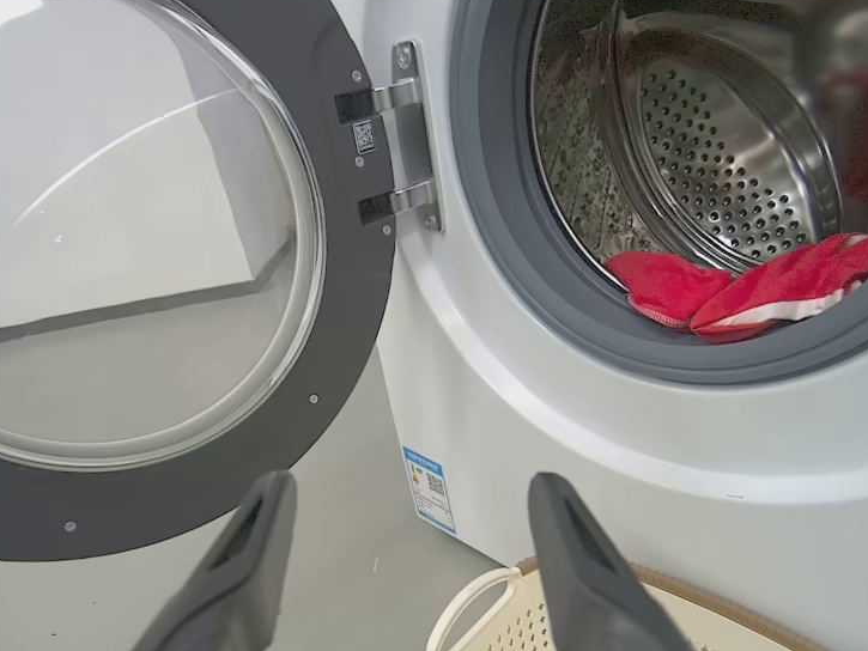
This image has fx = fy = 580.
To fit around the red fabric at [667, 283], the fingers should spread 2.0 inches.
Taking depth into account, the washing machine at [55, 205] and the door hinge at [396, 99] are 10.0 inches apart.
